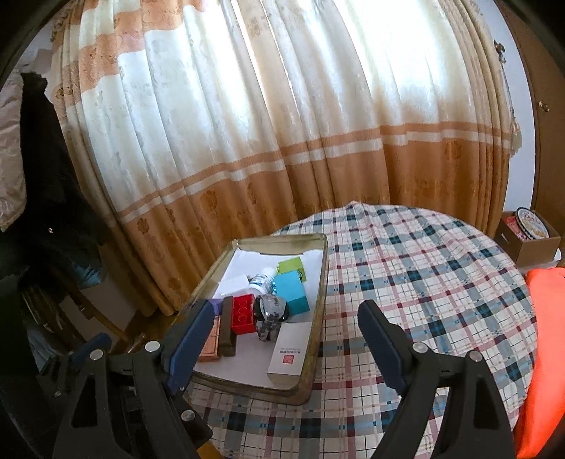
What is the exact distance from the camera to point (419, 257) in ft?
1.085

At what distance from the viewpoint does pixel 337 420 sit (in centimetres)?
16.1

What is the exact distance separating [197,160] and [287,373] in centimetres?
74.2

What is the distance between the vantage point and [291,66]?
1.584 feet

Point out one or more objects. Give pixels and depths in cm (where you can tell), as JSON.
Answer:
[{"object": "gold tin tray", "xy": [310, 356], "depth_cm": 20.3}, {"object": "plaid-covered round table", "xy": [423, 275], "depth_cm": 29.5}, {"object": "orange cloth", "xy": [543, 335]}, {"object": "white box", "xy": [289, 353], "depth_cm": 21.6}, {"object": "blue block", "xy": [291, 291], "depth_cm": 30.0}, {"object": "green block", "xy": [291, 264], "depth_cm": 35.3}]

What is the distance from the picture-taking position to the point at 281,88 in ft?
1.754

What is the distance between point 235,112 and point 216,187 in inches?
11.57

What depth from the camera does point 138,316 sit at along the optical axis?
3.933ft

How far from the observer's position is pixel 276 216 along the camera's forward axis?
0.798 meters

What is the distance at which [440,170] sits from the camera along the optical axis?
0.615 metres

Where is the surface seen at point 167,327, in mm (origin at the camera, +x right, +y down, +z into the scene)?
(-722, 517, 1128)

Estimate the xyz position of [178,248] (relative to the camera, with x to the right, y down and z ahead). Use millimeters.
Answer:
(-515, 25, 967)

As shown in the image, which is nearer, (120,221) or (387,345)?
(387,345)

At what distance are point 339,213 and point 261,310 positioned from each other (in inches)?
13.67

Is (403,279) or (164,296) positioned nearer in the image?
(403,279)

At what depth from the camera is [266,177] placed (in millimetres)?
718

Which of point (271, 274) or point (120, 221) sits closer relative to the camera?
point (271, 274)

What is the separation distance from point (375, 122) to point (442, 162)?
334mm
